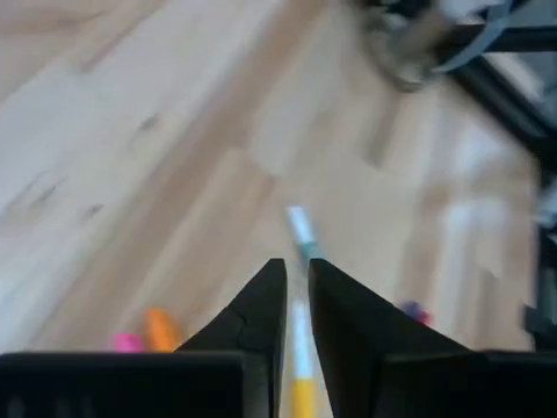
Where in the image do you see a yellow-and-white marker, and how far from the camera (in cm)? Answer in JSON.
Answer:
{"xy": [299, 237], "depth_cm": 28.7}

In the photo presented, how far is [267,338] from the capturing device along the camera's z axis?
0.205ft

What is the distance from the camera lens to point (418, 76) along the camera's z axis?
42.6cm

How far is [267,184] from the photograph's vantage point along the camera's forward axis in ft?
0.970

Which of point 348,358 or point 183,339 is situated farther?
point 183,339

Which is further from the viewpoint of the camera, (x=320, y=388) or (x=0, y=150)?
(x=320, y=388)

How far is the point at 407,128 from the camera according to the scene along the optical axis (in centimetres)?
41.0

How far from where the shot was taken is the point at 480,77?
494 millimetres

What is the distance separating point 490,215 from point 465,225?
51 millimetres

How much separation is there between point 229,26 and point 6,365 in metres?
0.347

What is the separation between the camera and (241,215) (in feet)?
0.901

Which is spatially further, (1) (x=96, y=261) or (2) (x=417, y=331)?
(1) (x=96, y=261)

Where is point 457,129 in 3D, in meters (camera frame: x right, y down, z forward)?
(0.215, -0.096, 0.459)

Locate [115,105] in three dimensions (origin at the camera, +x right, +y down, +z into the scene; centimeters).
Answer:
(-11.3, -7.2, 25.5)

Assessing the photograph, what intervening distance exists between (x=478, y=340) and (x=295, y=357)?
20.3 cm

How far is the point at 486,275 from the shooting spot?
391 mm

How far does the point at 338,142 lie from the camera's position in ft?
1.148

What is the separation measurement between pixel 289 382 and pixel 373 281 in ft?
0.365
